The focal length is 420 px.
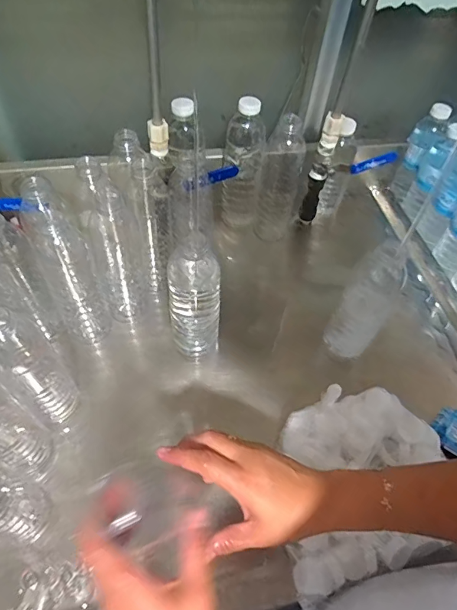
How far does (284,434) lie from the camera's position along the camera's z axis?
493 mm

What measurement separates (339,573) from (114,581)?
0.240m

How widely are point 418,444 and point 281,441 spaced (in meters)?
0.160

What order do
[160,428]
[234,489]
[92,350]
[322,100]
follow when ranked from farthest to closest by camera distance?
1. [322,100]
2. [92,350]
3. [160,428]
4. [234,489]

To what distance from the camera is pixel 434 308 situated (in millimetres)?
649

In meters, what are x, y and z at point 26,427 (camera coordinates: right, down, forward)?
(-0.237, 0.143, 0.492)

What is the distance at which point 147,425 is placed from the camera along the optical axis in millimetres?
507

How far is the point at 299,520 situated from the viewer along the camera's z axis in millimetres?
344

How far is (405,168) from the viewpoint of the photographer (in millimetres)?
757

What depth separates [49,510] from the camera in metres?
0.455

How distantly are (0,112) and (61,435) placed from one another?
520 millimetres

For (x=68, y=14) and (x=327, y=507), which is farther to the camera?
(x=68, y=14)

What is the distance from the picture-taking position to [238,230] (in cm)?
73.2

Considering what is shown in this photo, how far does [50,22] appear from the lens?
714 millimetres

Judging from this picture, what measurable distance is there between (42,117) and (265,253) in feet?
1.441

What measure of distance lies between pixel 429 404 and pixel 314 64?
1.749 ft

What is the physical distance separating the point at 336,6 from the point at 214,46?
0.309m

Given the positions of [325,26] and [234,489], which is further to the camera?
[325,26]

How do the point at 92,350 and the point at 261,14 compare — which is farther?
the point at 261,14

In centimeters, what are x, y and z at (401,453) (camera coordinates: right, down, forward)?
(20.0, 17.2, 48.6)

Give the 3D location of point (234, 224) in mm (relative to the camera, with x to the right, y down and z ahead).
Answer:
(10, -139, 729)

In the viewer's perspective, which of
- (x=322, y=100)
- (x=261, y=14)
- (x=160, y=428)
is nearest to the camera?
(x=160, y=428)

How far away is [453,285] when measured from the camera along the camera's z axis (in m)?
0.674
